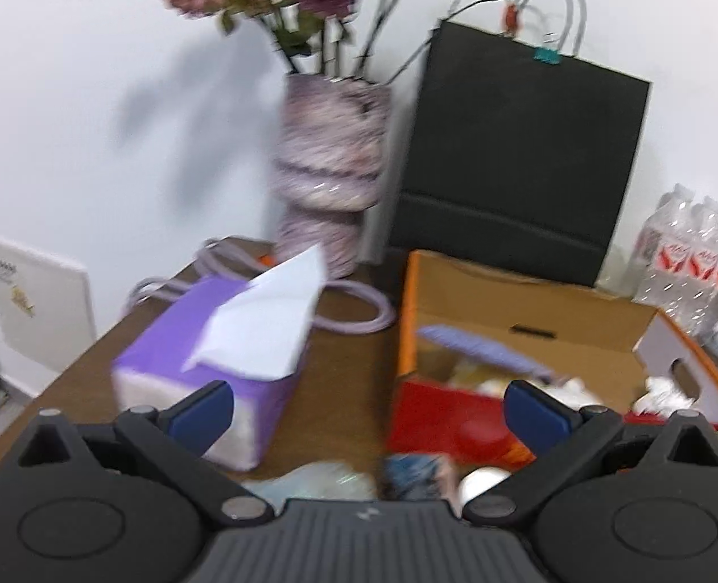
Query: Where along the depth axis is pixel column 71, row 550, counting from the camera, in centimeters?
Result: 4.1 cm
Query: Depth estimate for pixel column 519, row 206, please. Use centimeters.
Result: 43.8 cm
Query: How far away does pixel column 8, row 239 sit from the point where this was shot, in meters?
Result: 0.746 m
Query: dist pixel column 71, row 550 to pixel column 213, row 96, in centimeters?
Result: 62.8 cm
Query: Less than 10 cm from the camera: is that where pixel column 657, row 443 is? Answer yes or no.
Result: yes
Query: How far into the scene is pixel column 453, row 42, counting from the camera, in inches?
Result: 15.1 in
